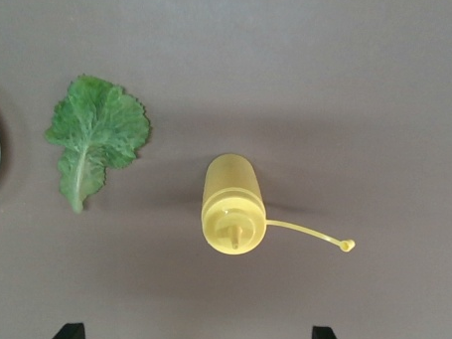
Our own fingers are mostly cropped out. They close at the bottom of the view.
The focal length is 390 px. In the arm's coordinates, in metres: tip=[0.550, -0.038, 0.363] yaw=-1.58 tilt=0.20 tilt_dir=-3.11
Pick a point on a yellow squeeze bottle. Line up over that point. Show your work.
Yellow squeeze bottle: at (234, 213)
Where the gripper would land: (213, 154)
Gap right in the image ≈ 0.022 m
Gap up in the image ≈ -0.020 m
Image right, in the arm's axes = (cos(yaw), sin(yaw)) = (cos(-1.58), sin(-1.58)) = (-0.009, -1.000)
Image up, in the arm's axes = (-sin(yaw), cos(yaw)) = (1.000, -0.009)
Move = gap right × image right + gap up × image up = 0.022 × (-0.009, -1.000) + (-0.020) × (1.000, -0.009) = (-0.020, -0.022) m
Goal = tip + move = (0.550, -0.038) + (-0.020, -0.022) = (0.530, -0.060) m
Length of the move = √((-0.020)² + (-0.022)²) = 0.030 m
Lined up already (within 0.02 m)? 0.030 ≥ 0.02, so no
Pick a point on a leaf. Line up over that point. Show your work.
Leaf: at (99, 123)
Where the gripper would land: (213, 154)
Gap right in the image ≈ -0.141 m
Gap up in the image ≈ 0.045 m
Image right, in the arm's axes = (cos(yaw), sin(yaw)) = (cos(-1.58), sin(-1.58)) = (-0.009, -1.000)
Image up, in the arm's axes = (-sin(yaw), cos(yaw)) = (1.000, -0.009)
Move = gap right × image right + gap up × image up = -0.141 × (-0.009, -1.000) + 0.045 × (1.000, -0.009) = (0.046, 0.141) m
Goal = tip + move = (0.550, -0.038) + (0.046, 0.141) = (0.596, 0.103) m
Length of the move = √(0.046² + 0.141²) = 0.148 m
Lined up already (within 0.02 m)? 0.148 ≥ 0.02, so no
